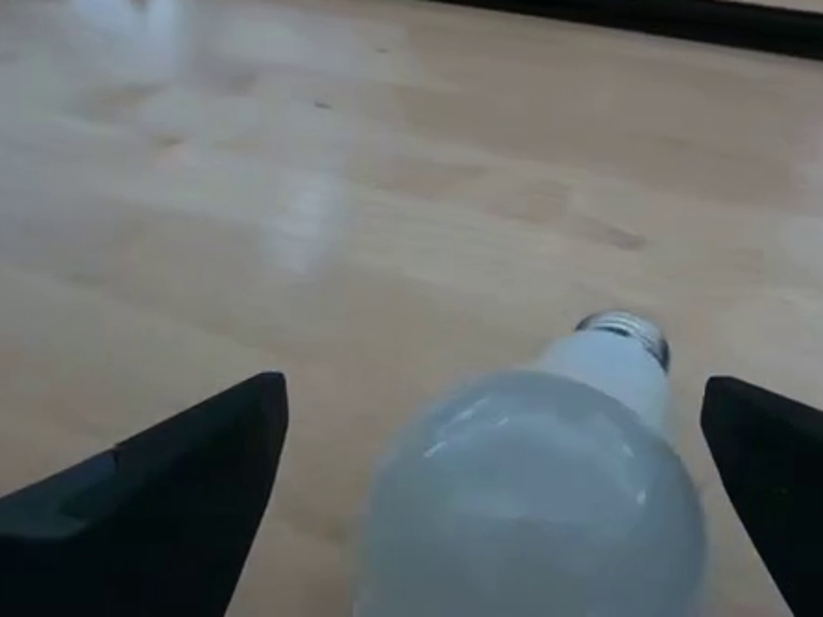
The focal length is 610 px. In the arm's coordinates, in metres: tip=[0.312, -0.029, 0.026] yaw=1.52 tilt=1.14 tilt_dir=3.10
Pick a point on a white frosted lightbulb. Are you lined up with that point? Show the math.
White frosted lightbulb: pixel (533, 492)
Where the gripper would land if it went straight down: (488, 505)
Error right in the image: about 0.002 m
Error up in the image: about -0.025 m, after correcting for the viewing angle (in raw pixels, the point is above the landing spot)
Image right, in the arm's axes = (cos(yaw), sin(yaw)) = (cos(1.52), sin(1.52)) = (0.051, 0.999)
Image up, in the arm's axes = (-sin(yaw), cos(yaw)) = (-0.999, 0.051)
Move = error right * image right + error up * image up = 0.002 * (0.051, 0.999) + (-0.025) * (-0.999, 0.051) = (0.025, 0.001) m
New position = tip + move = (0.312, -0.029) + (0.025, 0.001) = (0.337, -0.028) m
Length of the move = sqrt(0.025^2 + 0.001^2) = 0.025 m
Lined up (within 0.02 m)? 0.025 >= 0.02, so no
